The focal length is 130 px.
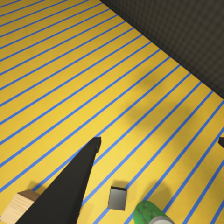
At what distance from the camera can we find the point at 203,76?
479mm

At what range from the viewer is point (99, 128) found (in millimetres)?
409

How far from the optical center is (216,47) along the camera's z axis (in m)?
0.386

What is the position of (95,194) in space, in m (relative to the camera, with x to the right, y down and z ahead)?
(-0.040, 0.209, 0.345)

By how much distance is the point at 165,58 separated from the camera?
517mm

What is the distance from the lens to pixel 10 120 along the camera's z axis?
0.419 metres

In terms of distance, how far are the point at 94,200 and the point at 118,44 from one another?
0.542m

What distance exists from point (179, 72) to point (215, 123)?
0.227 m

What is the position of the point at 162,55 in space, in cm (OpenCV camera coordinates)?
(21.1, -23.2, 52.2)

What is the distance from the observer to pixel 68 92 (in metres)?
0.456

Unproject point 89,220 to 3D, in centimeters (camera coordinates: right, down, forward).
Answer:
(-5.3, 26.0, 32.4)

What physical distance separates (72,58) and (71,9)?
0.930 ft

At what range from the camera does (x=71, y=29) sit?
0.566 metres

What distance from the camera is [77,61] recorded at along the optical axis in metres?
0.504

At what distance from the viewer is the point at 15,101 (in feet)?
1.452

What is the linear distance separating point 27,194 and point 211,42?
2.146 feet
